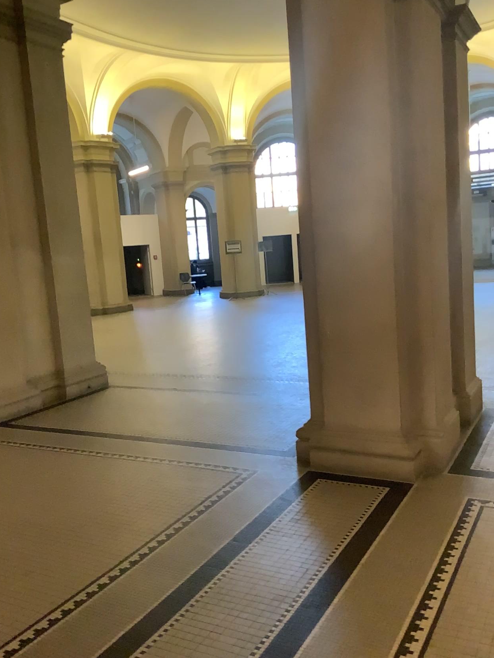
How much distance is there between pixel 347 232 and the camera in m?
4.13

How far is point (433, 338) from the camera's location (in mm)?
4195

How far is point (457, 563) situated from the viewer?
2.98 m

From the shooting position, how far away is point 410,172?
400 centimetres

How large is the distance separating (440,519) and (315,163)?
90.8 inches

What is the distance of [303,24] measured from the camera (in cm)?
403

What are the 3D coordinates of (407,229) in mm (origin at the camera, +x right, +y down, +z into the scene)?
(1025, -640, 4048)

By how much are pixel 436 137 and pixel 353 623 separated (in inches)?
117

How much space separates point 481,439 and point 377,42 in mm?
2857

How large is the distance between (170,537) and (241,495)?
0.65m

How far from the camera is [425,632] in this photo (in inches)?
98.1

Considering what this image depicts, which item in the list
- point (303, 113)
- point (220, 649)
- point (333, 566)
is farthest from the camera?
point (303, 113)

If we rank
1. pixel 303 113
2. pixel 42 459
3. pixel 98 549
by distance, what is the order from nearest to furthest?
pixel 98 549, pixel 303 113, pixel 42 459

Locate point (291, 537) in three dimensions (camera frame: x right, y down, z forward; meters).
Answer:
(0.24, 1.11, 3.37)

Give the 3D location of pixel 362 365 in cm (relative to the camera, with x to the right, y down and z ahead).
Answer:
(77, 24, 421)

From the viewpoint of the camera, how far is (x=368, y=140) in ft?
13.0

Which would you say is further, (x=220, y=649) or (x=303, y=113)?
(x=303, y=113)

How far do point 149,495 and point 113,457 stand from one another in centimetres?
89

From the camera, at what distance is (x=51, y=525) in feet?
12.2

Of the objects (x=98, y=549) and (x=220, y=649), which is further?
(x=98, y=549)

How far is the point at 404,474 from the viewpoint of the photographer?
159 inches

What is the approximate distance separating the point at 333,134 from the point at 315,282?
3.18 ft
